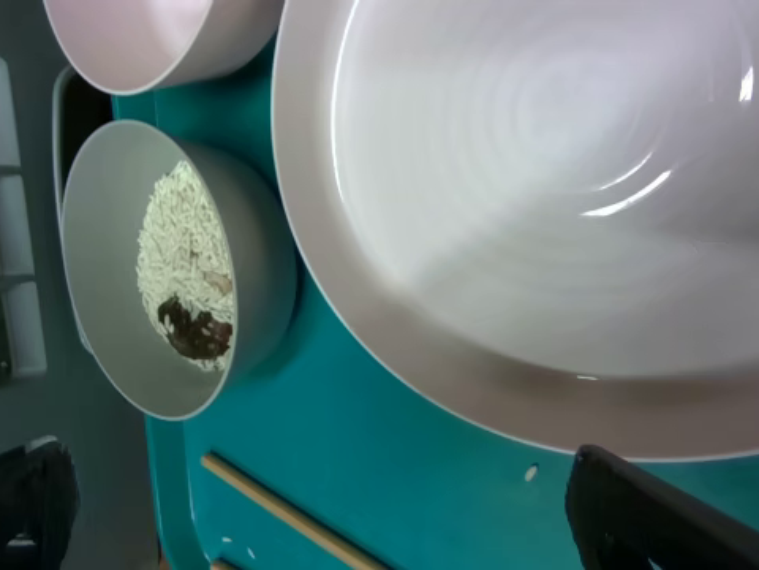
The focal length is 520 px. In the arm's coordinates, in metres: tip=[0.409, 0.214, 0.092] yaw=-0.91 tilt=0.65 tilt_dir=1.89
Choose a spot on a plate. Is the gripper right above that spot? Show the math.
Plate: pixel (554, 168)
Spot straight below the gripper: (483, 340)
Gap right in the picture ~ 0.016 m
Gap up in the picture ~ 0.055 m
Picture right, in the arm's axes = (cos(yaw), sin(yaw)) = (cos(-0.91), sin(-0.91)) = (0.614, -0.790)
Picture up, in the arm's axes = (-sin(yaw), cos(yaw)) = (0.790, 0.614)
Move = gap right * picture right + gap up * picture up = 0.016 * (0.614, -0.790) + 0.055 * (0.790, 0.614) = (0.053, 0.021) m
Goal = tip + move = (0.409, 0.214) + (0.053, 0.021) = (0.462, 0.235) m
Length of the move = sqrt(0.053**2 + 0.021**2) = 0.057 m
Lined up (within 0.02 m)? 0.057 >= 0.02, so no
